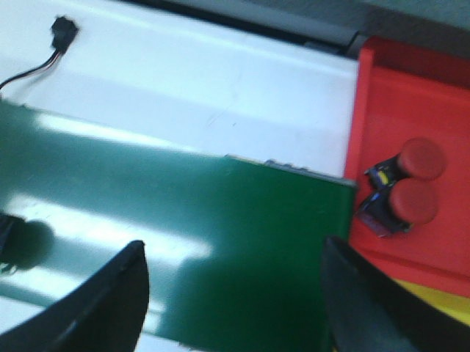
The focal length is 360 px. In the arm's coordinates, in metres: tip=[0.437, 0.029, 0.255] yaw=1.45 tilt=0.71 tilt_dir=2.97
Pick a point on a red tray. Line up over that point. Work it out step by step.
Red tray: pixel (413, 93)
Going straight down, the gripper lands at: (231, 285)
Offset right in the picture ≈ 0.205 m
Offset up in the picture ≈ 0.202 m
Picture right, in the arm's axes = (cos(yaw), sin(yaw)) = (cos(1.45), sin(1.45)) = (0.121, 0.993)
Picture up, in the arm's axes = (-sin(yaw), cos(yaw)) = (-0.993, 0.121)
Move = offset right * picture right + offset up * picture up = 0.205 * (0.121, 0.993) + 0.202 * (-0.993, 0.121) = (-0.176, 0.228) m
Goal = tip + move = (0.437, 0.029) + (-0.176, 0.228) = (0.261, 0.257) m
Distance to move = sqrt((-0.176)^2 + 0.228^2) = 0.288 m
Lined up before moving (within 0.02 m)? 0.288 >= 0.02, so no
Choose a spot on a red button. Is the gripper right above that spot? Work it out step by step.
Red button: pixel (413, 202)
Going straight down, the gripper lands at: (231, 285)
Offset right in the picture ≈ 0.145 m
Offset up in the picture ≈ 0.062 m
Picture right, in the arm's axes = (cos(yaw), sin(yaw)) = (cos(1.45), sin(1.45)) = (0.121, 0.993)
Picture up, in the arm's axes = (-sin(yaw), cos(yaw)) = (-0.993, 0.121)
Move = offset right * picture right + offset up * picture up = 0.145 * (0.121, 0.993) + 0.062 * (-0.993, 0.121) = (-0.044, 0.151) m
Goal = tip + move = (0.437, 0.029) + (-0.044, 0.151) = (0.393, 0.180) m
Distance to move = sqrt((-0.044)^2 + 0.151^2) = 0.157 m
Lined up (within 0.02 m)? 0.157 >= 0.02, so no
